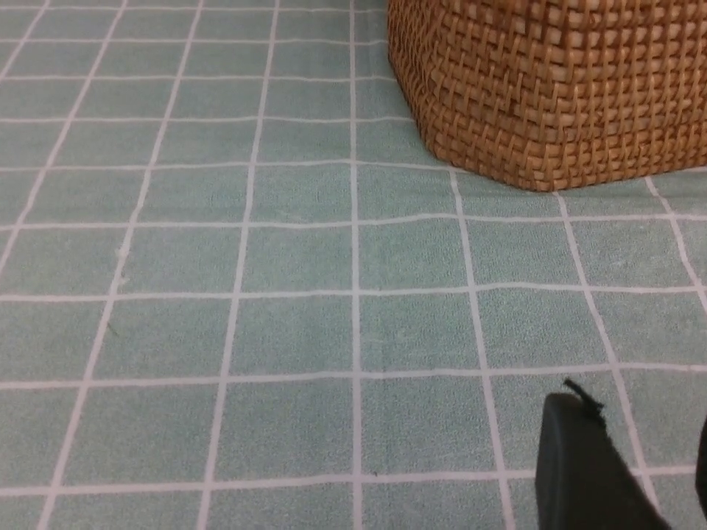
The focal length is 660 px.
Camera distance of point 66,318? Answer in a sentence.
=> From where the picture was taken, point 66,318 is about 10.2 in away.
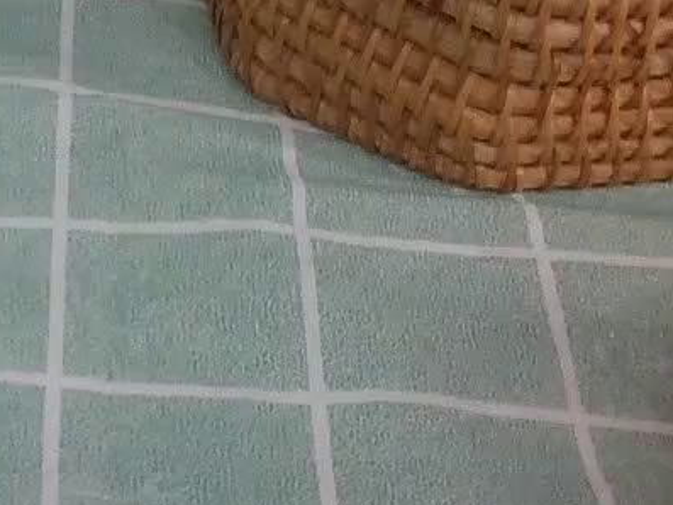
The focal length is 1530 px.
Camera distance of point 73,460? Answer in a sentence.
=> From where the picture was taken, point 73,460 is about 9.9 in away.
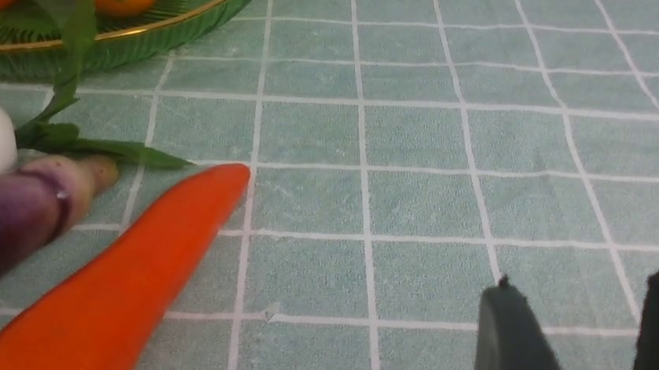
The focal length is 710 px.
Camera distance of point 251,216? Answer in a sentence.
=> From where the picture was taken, point 251,216 is about 11.2 in away.
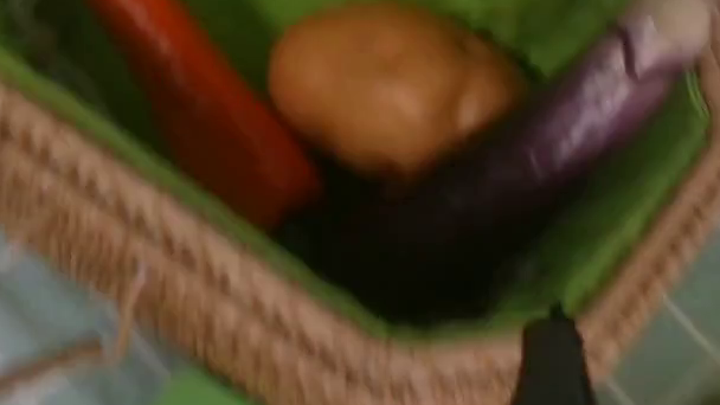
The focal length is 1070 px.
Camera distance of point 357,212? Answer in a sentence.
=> From where the picture was taken, point 357,212 is about 13.7 in away.
